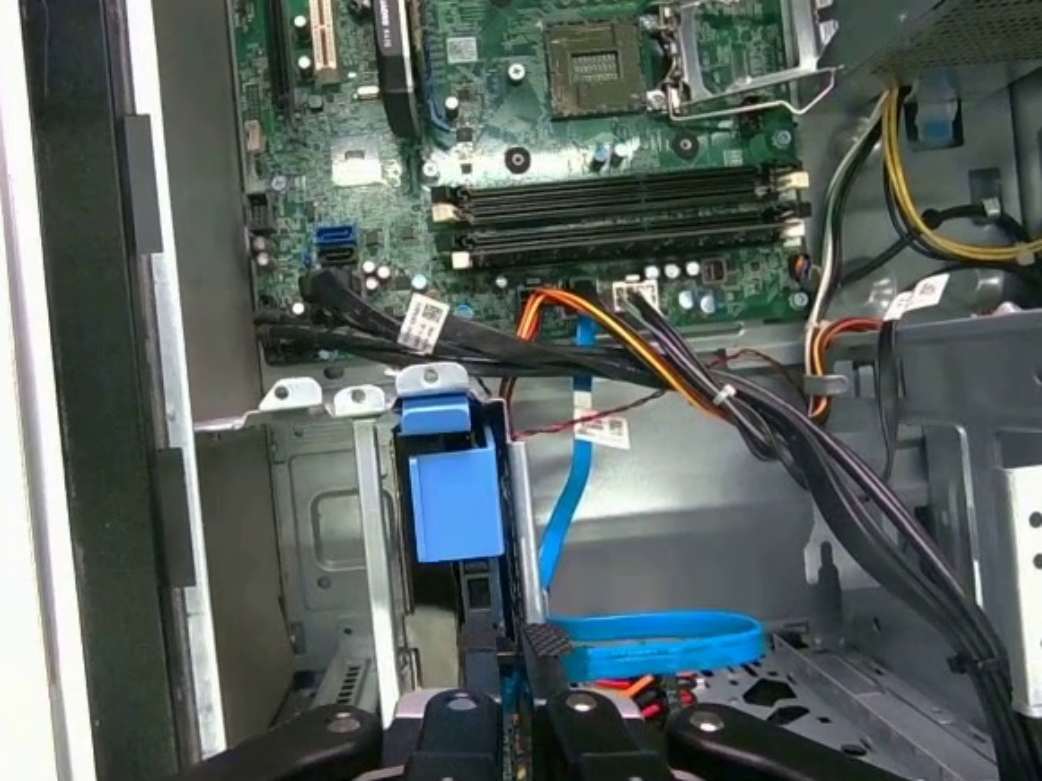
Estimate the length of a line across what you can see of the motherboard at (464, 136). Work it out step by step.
Actual size ≈ 24.5 cm
Endpoints: (241, 136), (794, 136)
Apparent size = 794 - 241 = 553 px
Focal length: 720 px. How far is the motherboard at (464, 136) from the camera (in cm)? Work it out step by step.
Depth = focal length × actual size / apparent size = 720 × 24.5 / 553 = 31.9 cm
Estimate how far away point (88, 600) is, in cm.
15.5
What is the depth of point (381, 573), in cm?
17.6
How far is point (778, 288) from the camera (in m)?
0.317
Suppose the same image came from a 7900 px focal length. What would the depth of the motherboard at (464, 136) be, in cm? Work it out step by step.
Depth = focal length × actual size / apparent size = 7900 × 24.5 / 553 = 350.0 cm
